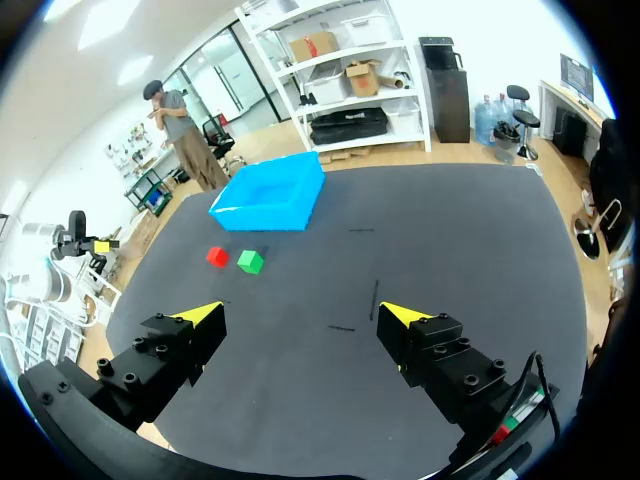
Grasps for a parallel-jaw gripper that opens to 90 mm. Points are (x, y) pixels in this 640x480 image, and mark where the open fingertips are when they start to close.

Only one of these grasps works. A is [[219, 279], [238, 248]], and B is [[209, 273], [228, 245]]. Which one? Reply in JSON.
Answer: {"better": "B", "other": "misses"}

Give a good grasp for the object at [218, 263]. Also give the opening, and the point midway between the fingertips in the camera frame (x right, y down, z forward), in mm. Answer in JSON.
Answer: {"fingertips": [[211, 269], [228, 249]], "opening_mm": 57, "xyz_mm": [-190, 56, 422]}

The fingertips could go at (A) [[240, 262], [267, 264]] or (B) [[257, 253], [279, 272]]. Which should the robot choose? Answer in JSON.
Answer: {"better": "A", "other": "slips"}

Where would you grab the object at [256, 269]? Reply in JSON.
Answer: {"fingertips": [[246, 280], [259, 250]]}

